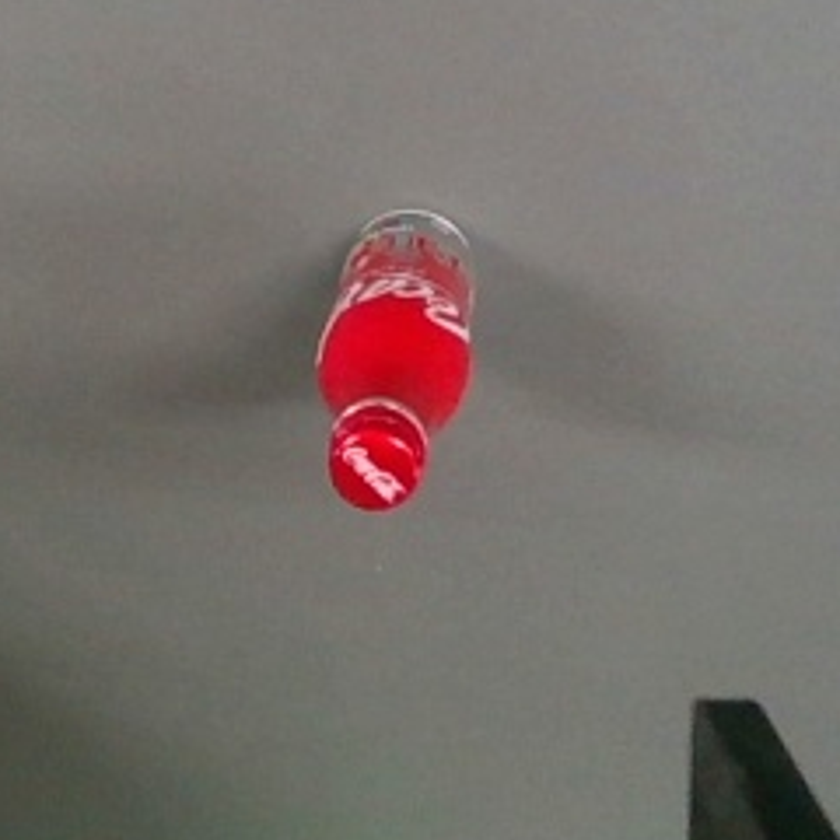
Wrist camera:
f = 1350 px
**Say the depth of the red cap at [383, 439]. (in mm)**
~386 millimeters

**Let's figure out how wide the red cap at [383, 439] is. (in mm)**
~29 millimeters

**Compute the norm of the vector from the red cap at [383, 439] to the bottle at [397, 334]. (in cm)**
~5.8 centimeters

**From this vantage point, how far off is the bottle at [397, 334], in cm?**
~43.7 centimeters

